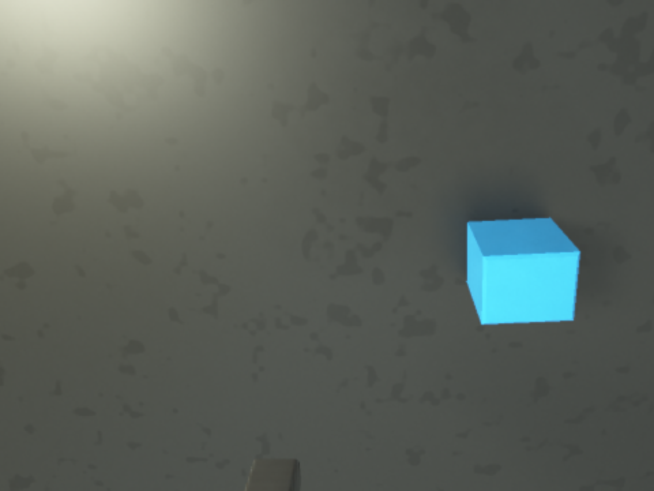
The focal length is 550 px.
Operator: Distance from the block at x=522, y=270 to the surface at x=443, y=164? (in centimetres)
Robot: 4.1
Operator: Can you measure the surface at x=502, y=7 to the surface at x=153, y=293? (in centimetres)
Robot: 13.9
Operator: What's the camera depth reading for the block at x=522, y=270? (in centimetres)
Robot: 14.3
